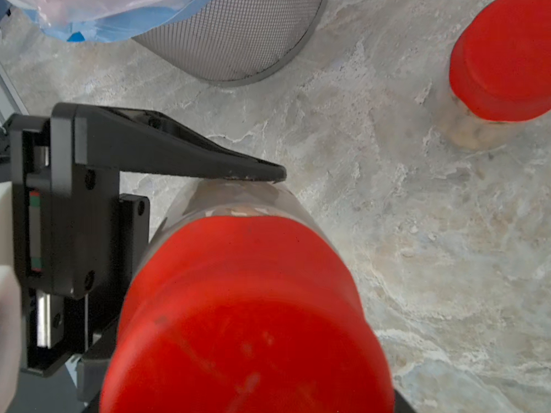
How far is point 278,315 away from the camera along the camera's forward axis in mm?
72

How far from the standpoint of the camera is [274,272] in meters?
0.076

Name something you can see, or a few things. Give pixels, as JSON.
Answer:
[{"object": "held jar", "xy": [240, 201]}]

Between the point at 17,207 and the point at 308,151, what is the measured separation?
297 millimetres

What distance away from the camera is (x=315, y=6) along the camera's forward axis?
0.373 metres

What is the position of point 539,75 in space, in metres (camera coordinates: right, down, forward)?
(0.156, -0.073, 0.227)

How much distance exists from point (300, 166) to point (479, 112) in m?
0.181

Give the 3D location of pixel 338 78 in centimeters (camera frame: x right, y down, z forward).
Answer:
(6.5, -12.6, 39.0)

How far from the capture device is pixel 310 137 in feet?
1.297

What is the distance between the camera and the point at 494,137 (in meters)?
0.318

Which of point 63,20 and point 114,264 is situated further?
point 63,20

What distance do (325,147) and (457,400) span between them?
0.249 metres

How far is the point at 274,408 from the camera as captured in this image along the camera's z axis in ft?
0.247

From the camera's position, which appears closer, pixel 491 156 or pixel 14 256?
pixel 14 256

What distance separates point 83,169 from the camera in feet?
0.443

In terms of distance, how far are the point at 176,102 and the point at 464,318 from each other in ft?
1.228

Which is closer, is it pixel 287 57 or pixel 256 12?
pixel 256 12

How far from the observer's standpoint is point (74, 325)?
15.7 centimetres
